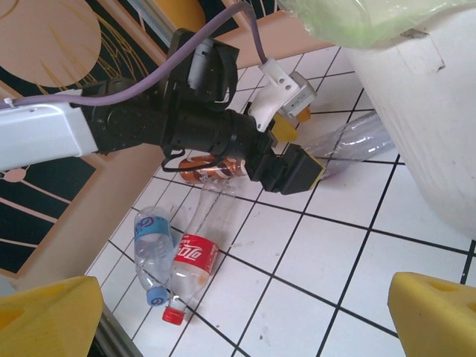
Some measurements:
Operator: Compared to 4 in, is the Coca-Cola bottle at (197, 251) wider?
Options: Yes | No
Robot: No
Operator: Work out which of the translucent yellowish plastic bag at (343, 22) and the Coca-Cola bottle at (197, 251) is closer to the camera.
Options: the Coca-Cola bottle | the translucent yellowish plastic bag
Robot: the translucent yellowish plastic bag
